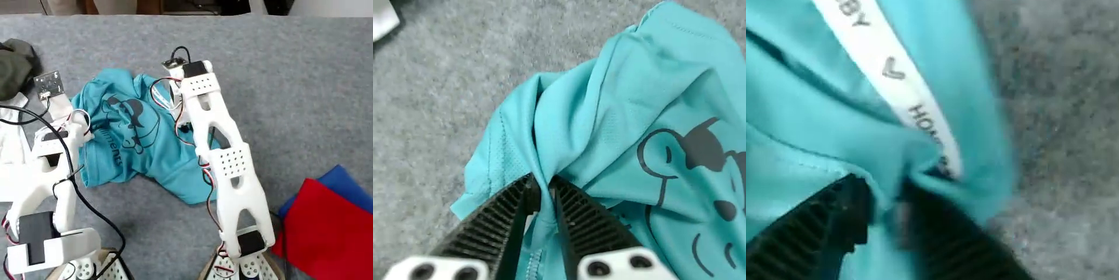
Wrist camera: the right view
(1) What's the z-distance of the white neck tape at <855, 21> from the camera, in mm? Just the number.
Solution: 97
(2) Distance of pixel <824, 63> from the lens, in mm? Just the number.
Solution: 102
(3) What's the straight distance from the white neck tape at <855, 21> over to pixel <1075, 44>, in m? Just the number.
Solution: 0.045
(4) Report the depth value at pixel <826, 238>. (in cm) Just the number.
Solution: 10.3
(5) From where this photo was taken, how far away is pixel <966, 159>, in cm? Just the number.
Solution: 11.6
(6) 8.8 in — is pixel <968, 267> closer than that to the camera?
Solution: Yes.
